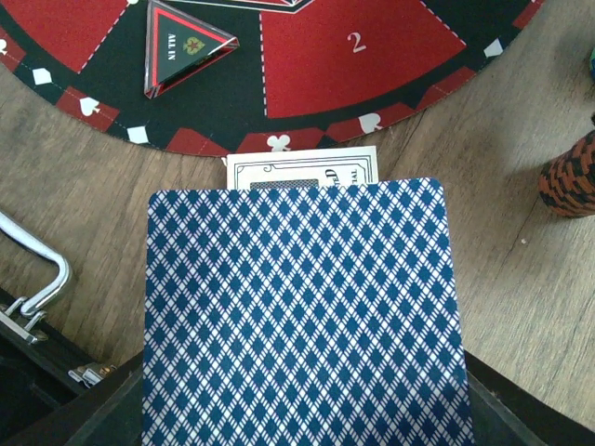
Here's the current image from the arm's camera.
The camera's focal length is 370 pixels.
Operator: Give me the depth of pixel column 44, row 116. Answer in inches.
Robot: 9.8in.
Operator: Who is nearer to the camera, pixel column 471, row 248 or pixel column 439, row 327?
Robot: Pixel column 439, row 327.
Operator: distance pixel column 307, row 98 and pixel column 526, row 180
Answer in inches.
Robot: 5.8in.
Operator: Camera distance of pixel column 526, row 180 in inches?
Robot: 8.8in.
